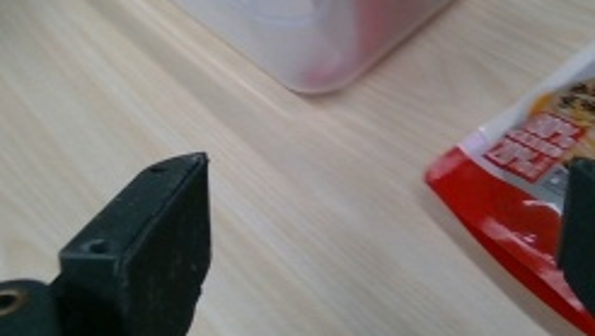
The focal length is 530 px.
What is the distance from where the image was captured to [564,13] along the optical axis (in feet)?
0.76

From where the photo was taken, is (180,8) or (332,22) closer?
(332,22)

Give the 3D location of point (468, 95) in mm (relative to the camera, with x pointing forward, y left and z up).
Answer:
(214, -71, 30)

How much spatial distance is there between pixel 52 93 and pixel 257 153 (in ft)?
0.38

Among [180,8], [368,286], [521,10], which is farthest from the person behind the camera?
[180,8]

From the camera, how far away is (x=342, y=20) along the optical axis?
18.8cm

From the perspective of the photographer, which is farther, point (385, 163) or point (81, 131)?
point (81, 131)

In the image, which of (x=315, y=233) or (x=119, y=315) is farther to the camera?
(x=315, y=233)

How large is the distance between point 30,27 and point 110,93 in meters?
0.08

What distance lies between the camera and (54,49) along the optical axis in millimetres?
280

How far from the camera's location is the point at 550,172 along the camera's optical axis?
6.66 inches

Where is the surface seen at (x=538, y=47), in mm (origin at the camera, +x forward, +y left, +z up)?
(222, -106, 53)

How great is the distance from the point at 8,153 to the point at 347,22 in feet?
0.53

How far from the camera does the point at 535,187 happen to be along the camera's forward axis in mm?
168

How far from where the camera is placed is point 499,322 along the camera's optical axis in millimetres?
163

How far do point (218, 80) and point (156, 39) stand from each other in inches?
1.95

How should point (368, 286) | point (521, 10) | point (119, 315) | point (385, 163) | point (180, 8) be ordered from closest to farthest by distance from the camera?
point (119, 315), point (368, 286), point (385, 163), point (521, 10), point (180, 8)

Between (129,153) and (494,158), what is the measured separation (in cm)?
14.9

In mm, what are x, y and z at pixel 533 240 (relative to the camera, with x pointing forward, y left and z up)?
(160, -74, -23)

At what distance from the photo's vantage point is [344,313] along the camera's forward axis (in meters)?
0.17

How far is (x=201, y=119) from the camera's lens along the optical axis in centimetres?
23.3

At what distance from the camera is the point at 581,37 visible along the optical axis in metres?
0.22

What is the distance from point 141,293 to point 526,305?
5.32 inches
